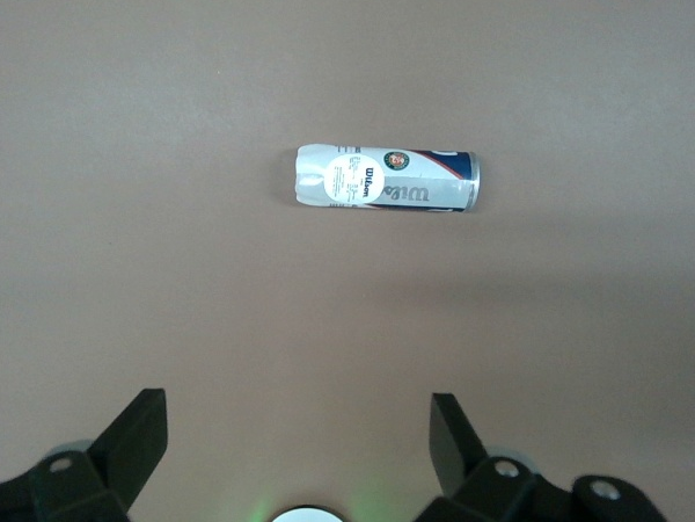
TCP lateral offset to the can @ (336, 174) (centimeters; use signs: + is right): 2.0
the can camera depth (centimeters): 52.3
Image vertical correction to aim the fingers at the can: up
